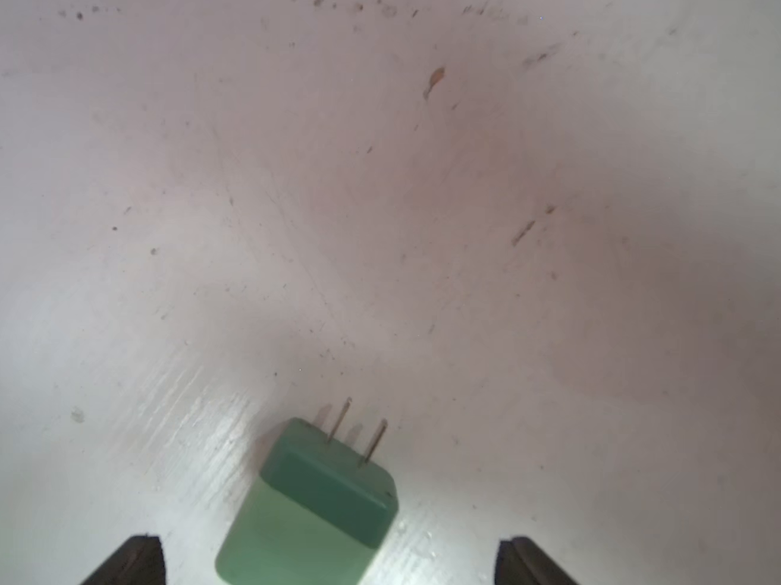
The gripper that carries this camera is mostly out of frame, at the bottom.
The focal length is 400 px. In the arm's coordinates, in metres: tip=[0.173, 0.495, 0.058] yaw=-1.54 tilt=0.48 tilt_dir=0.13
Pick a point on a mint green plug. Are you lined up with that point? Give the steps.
Mint green plug: pixel (310, 528)
Going straight down, the gripper lands at: (346, 525)
Error right in the image ≈ -0.010 m
Error up in the image ≈ -0.001 m
Image right, in the arm's axes = (cos(yaw), sin(yaw)) = (cos(-1.54), sin(-1.54)) = (0.031, -1.000)
Image up, in the arm's axes = (-sin(yaw), cos(yaw)) = (1.000, 0.031)
Move = error right × image right + error up × image up = -0.010 × (0.031, -1.000) + (-0.001) × (1.000, 0.031) = (-0.001, 0.010) m
Goal = tip + move = (0.173, 0.495) + (-0.001, 0.010) = (0.172, 0.505) m
Length of the move = √((-0.001)² + 0.010²) = 0.010 m
Lined up (within 0.02 m)? 0.010 < 0.02, so yes
